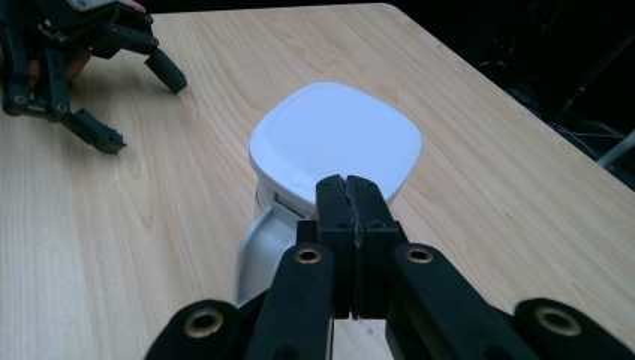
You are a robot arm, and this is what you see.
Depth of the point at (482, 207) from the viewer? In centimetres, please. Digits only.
30.8
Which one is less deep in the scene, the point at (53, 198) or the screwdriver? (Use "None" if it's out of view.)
None
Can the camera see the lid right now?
Yes
